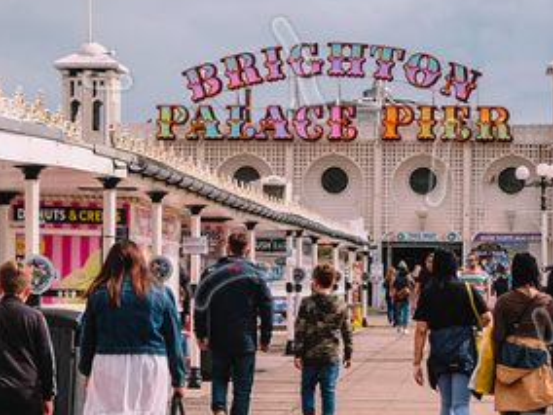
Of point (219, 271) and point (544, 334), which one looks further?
point (219, 271)

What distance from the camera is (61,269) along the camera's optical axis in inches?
758

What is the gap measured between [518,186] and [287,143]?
11028mm

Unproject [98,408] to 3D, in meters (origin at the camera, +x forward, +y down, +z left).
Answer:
(8.35, 1.25, 1.11)

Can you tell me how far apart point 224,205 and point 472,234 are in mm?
42278

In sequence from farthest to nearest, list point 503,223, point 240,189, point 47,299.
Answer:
point 503,223
point 240,189
point 47,299

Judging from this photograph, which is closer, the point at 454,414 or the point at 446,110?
the point at 454,414

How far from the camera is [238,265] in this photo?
41.2 ft

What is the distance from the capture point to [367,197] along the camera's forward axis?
64976 mm

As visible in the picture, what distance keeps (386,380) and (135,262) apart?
12636 mm

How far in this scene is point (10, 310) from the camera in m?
8.10

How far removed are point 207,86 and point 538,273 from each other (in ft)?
195

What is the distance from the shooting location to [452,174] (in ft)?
213

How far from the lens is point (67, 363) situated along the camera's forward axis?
12057 mm

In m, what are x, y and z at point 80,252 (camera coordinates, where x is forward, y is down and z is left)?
(19.37, 0.64, 2.81)

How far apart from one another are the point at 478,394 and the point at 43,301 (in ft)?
32.1

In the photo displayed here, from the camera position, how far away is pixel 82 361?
8.53 meters

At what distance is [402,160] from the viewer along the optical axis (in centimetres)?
6471

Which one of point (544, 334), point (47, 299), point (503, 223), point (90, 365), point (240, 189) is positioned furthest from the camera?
point (503, 223)

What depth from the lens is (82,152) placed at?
47.3ft

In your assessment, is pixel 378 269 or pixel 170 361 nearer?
pixel 170 361

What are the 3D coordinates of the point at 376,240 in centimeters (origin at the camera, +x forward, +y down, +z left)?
(6474, 158, -471)

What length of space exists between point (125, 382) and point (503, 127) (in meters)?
57.4
